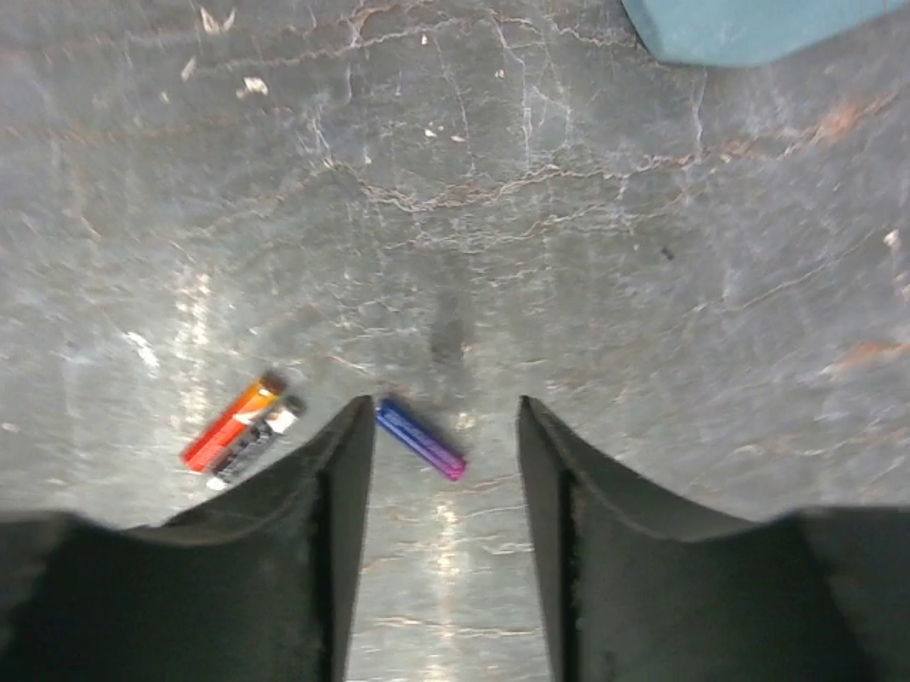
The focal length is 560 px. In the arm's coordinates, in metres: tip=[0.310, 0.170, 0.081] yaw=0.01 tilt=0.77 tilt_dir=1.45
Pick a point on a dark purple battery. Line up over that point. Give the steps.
Dark purple battery: pixel (393, 418)
Where the gripper would land: (423, 365)
Error right in the image ≈ -0.013 m
Error up in the image ≈ -0.020 m
Image right, in the arm's axes = (cos(yaw), sin(yaw)) = (cos(0.01), sin(0.01)) = (1.000, 0.010)
Image up, in the arm's axes = (-sin(yaw), cos(yaw)) = (-0.010, 1.000)
Move = error right · image right + error up · image up = -0.013 · (1.000, 0.010) + (-0.020) · (-0.010, 1.000) = (-0.013, -0.020) m
Goal = tip + move = (0.310, 0.170) + (-0.013, -0.020) = (0.297, 0.150) m
Distance to move = √((-0.013)² + (-0.020)²) = 0.024 m
Lined up already (within 0.02 m)? 0.024 ≥ 0.02, so no
